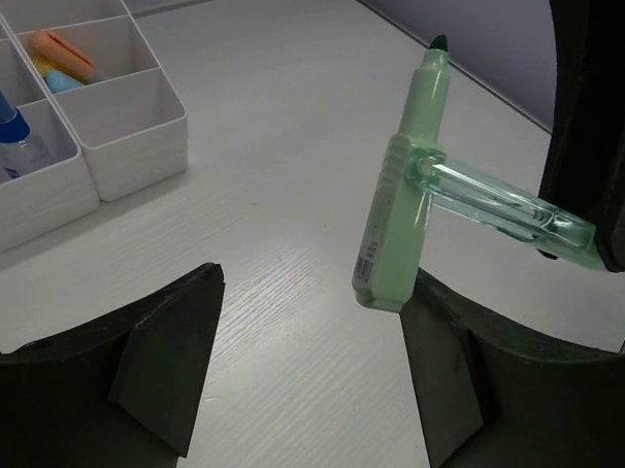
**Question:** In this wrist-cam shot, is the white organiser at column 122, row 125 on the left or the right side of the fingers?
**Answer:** Left

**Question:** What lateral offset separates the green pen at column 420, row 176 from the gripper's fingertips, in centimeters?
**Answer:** Right by 3.1 centimeters

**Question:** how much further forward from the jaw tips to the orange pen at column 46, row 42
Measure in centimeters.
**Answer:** 22.6 centimeters

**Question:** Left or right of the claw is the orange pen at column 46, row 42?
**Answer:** Left

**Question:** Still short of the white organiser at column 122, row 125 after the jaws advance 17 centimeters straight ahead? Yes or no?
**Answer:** Yes

